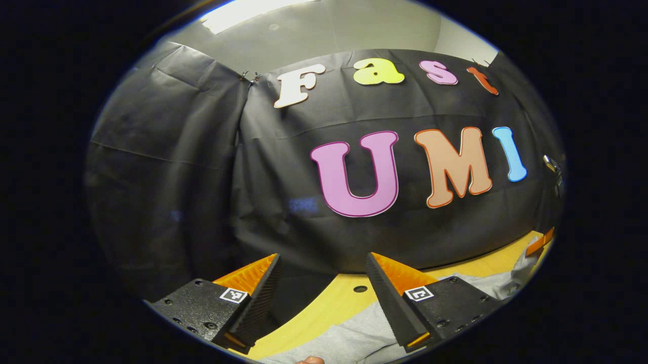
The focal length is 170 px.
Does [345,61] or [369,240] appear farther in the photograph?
[345,61]

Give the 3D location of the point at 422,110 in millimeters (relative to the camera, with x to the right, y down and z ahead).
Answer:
(406, -343, 510)

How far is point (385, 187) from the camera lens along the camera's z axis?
53.3cm

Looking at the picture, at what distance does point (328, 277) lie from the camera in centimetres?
63.0

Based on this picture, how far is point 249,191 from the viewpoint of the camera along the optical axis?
670 millimetres

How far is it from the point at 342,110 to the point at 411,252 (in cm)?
70.7

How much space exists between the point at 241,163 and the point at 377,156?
1.949 feet

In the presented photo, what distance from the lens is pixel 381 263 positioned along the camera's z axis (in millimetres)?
120

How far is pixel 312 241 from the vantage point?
2.066 ft

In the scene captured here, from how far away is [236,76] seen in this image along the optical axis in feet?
2.218

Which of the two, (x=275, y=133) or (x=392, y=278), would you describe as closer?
(x=392, y=278)

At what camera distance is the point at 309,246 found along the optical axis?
637 mm

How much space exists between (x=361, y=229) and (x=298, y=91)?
0.800 m

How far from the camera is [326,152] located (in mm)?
620

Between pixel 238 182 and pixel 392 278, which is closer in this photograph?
pixel 392 278

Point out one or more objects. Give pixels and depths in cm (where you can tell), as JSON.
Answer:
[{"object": "garment", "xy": [354, 333]}, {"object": "wall", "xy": [202, 176], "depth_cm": 48.0}]

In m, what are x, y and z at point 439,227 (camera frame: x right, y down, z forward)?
(0.436, 0.188, 0.477)

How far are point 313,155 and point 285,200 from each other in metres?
0.239
